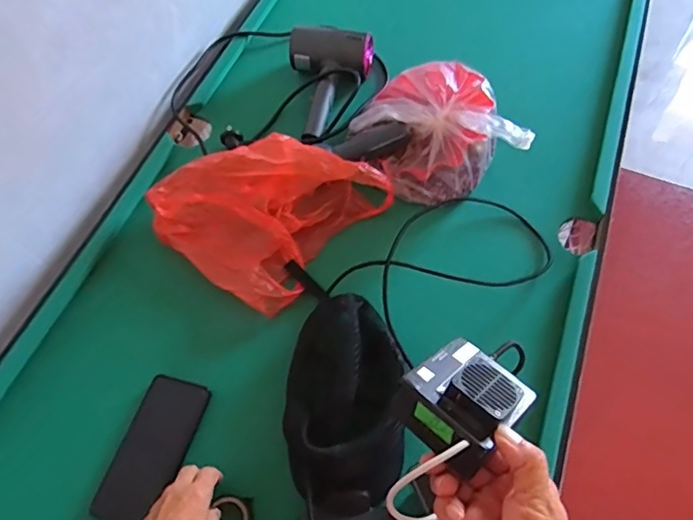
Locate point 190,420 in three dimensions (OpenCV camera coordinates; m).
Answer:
(-0.181, 0.187, 0.636)

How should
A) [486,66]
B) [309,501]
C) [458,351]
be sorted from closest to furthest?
1. [458,351]
2. [309,501]
3. [486,66]

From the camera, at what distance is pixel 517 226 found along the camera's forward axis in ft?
2.45

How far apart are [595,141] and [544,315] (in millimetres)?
304

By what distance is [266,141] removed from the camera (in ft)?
2.50

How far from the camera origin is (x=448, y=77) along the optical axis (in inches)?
29.64

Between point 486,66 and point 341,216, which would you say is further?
point 486,66

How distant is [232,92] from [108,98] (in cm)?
22.5

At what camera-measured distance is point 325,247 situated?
2.449ft

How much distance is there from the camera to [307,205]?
75.6 centimetres

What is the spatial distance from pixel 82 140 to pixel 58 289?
20.1 cm

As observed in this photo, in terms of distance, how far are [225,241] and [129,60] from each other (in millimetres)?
302

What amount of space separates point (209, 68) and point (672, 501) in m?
0.96

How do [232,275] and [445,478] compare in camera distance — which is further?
[232,275]

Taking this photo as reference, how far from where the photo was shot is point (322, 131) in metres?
0.84

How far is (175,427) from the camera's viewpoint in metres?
0.63

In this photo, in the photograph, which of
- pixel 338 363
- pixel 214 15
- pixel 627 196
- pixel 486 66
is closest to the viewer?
pixel 338 363

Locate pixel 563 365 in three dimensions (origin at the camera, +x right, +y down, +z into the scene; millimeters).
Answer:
(255, 125, 610)

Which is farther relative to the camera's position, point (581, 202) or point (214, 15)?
point (214, 15)

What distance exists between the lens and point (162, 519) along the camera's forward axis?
0.51 m

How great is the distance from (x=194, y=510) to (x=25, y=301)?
1.297 feet

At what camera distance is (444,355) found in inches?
14.98

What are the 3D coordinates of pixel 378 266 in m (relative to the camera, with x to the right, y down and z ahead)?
(0.041, 0.008, 0.670)
